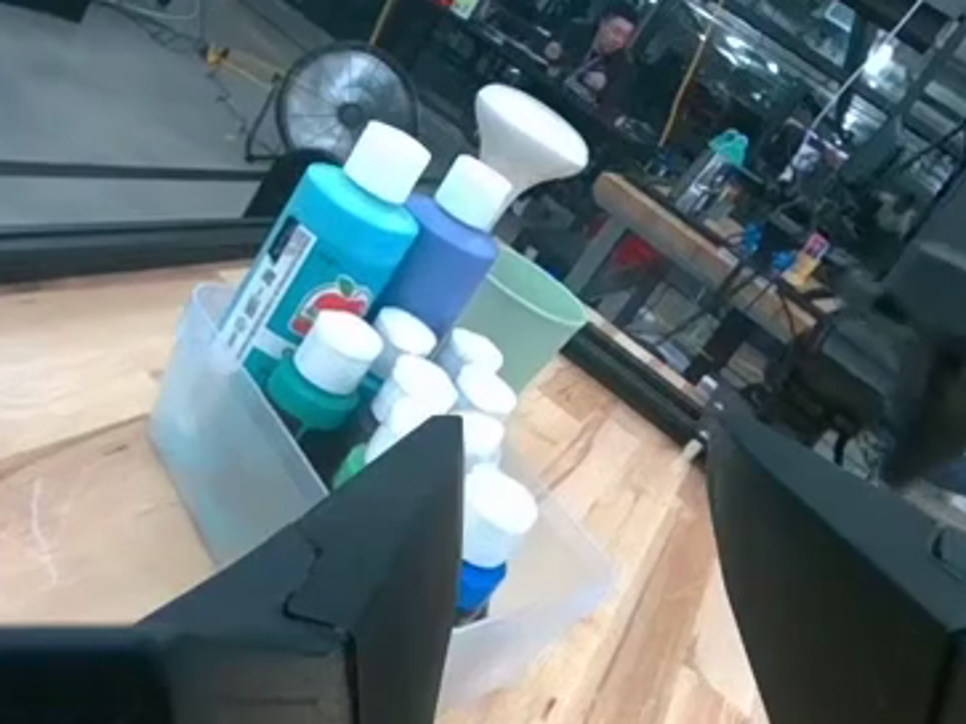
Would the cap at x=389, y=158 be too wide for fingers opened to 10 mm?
Yes
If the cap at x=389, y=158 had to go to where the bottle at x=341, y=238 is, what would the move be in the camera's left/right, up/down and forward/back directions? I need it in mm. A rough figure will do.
17 to the left; 31 down; 5 back
